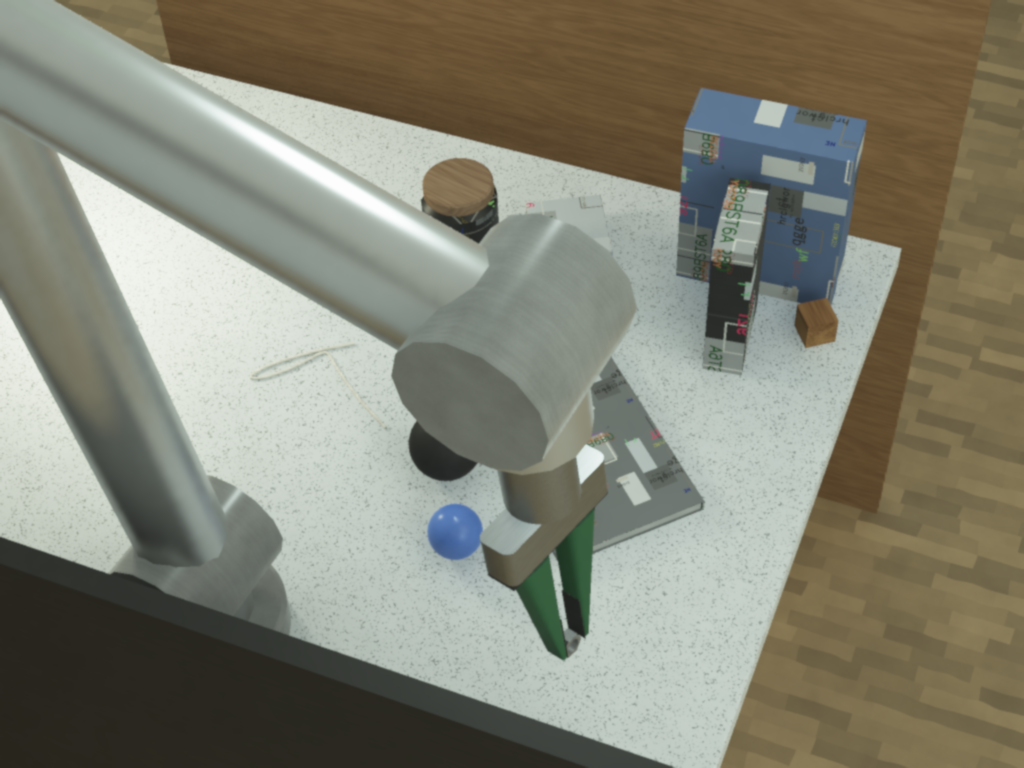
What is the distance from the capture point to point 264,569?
140.8 cm

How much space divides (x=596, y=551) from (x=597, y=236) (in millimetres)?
352

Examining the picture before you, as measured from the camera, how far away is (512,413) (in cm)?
92.7

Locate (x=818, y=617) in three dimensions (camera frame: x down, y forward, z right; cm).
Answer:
(32.6, 243.3, 42.8)

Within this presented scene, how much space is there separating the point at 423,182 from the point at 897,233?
29.09 inches

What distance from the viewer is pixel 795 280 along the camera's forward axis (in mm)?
1663

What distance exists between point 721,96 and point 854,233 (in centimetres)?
60.4

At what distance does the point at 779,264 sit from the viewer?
5.426ft

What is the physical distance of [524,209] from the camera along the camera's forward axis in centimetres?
177.9

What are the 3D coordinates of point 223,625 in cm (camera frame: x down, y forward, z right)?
(16.6, 120.0, -19.8)

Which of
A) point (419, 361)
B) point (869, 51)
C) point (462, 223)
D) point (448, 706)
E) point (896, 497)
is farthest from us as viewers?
point (896, 497)

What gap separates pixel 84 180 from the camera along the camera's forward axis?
182.8 cm

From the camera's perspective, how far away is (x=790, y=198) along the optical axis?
1.585 m

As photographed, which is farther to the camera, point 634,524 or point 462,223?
point 462,223

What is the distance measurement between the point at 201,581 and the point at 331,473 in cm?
25.3

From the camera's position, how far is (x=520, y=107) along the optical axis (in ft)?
7.215

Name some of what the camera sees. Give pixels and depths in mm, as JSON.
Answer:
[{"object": "cube", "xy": [816, 322], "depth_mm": 1630}, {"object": "ball", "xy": [454, 531], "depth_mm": 1477}]

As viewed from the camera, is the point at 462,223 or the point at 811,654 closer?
the point at 462,223
